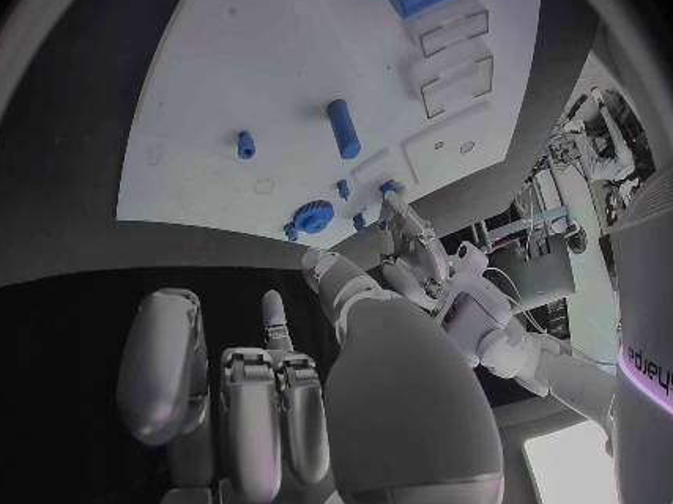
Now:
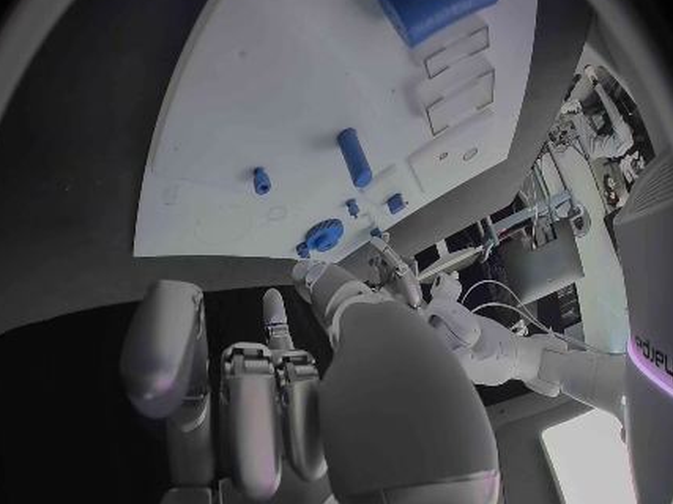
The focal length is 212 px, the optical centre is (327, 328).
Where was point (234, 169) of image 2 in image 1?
[219, 132]
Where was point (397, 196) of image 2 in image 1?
[390, 183]
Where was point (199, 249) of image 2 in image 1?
[183, 218]
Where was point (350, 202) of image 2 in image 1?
[341, 184]
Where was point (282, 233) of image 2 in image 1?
[270, 210]
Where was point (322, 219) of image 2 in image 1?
[311, 199]
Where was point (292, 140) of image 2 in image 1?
[280, 107]
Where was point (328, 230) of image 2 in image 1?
[317, 211]
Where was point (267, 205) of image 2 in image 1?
[254, 176]
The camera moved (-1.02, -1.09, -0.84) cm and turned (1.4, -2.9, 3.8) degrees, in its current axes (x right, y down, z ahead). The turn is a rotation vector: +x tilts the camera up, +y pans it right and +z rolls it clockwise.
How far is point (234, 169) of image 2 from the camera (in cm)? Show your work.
Match in image 1: (219, 132)
Lens distortion: too large to triangulate
Depth ≈ 12.9 cm
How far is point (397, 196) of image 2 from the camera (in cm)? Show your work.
Match in image 1: (390, 183)
Lens distortion: too large to triangulate
Depth ≈ 26.5 cm
